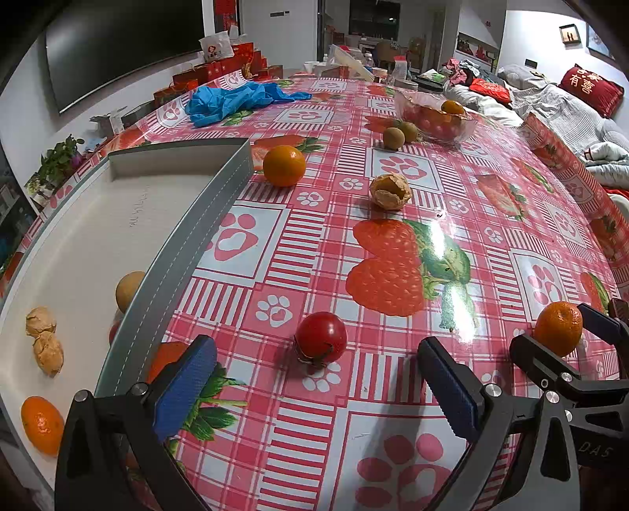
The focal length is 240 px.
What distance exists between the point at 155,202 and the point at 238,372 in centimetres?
16.7

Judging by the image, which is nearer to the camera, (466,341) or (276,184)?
(466,341)

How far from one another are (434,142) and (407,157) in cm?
9.0

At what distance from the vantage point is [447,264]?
144 millimetres

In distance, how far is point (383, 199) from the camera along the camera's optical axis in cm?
16.0

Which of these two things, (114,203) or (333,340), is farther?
(114,203)

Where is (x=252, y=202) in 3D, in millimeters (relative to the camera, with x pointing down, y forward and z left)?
(-51, 177, 49)

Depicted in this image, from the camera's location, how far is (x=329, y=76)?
61.0 cm

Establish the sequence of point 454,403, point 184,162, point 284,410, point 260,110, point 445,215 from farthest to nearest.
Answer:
point 260,110
point 184,162
point 445,215
point 284,410
point 454,403

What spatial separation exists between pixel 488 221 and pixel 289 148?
0.181m

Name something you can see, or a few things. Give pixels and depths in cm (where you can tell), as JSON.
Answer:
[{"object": "cracked tan shell", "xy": [390, 192], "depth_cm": 16.0}, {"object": "small round red tomato", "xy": [320, 339], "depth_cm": 9.6}, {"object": "desk", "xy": [491, 220], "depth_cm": 17.5}, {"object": "tray", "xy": [26, 373]}, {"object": "crumpled blue glove", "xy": [236, 100], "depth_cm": 29.4}, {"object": "smooth tan round fruit", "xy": [130, 291]}]

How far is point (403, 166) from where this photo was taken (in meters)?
0.216

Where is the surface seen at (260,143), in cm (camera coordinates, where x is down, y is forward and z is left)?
(-14.1, 24.1, 6.3)

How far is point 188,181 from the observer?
0.627 ft

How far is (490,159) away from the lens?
254mm

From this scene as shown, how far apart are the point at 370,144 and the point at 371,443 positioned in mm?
270

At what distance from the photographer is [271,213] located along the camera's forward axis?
6.69 inches

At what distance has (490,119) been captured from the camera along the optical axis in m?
0.413
